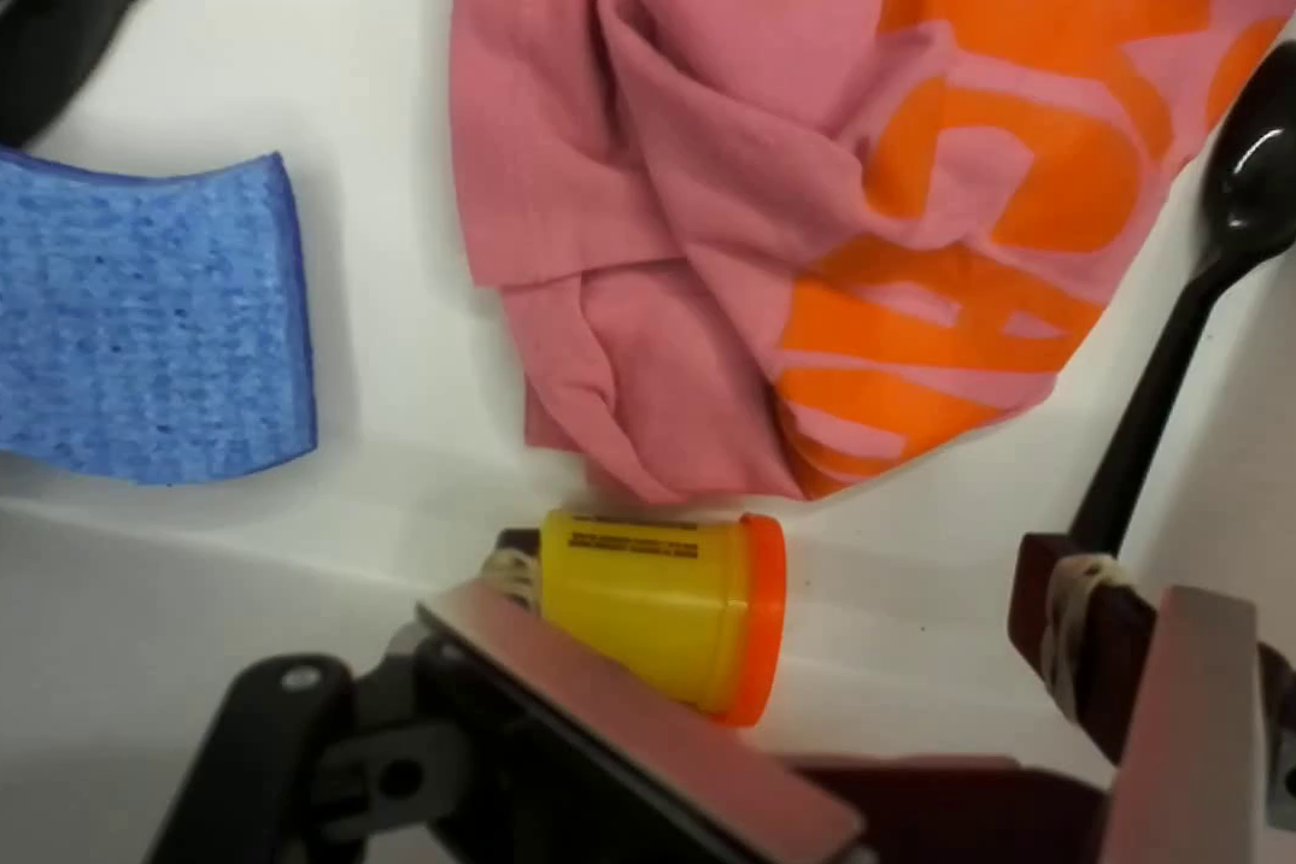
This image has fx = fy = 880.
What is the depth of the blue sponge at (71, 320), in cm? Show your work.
Physical size ≈ 5.9 cm
Edge pixels: (55, 465), (89, 172)
Size in the image = √((89 - 55)² + (465 - 172)²) = 295 px
Distance from the camera = focal length · physical size / size in the image = 880 · 5.9 / 295 = 17.6 cm
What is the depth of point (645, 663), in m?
0.20
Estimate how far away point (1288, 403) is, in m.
0.23
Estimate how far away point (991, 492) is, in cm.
24.6
